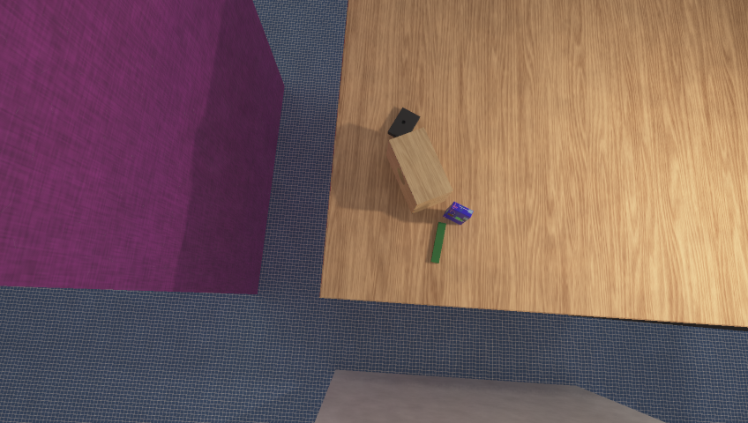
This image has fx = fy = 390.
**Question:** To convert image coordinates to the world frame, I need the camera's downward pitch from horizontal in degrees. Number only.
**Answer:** 77

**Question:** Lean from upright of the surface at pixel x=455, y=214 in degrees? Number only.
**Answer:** 1

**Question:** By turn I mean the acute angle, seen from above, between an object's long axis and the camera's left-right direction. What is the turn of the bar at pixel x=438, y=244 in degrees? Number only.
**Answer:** 77

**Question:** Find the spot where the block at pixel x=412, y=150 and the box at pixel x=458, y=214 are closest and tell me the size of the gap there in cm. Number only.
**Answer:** 1.7

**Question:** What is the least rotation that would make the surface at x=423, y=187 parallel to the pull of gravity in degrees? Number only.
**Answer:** 90

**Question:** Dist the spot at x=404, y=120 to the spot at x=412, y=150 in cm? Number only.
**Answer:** 10.9

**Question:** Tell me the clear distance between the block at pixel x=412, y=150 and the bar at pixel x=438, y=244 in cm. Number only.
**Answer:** 3.3

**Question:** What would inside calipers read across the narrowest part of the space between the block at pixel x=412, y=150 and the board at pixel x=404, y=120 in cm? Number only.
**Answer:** 1.0

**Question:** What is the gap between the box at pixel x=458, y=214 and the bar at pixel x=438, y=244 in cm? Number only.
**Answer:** 1.1

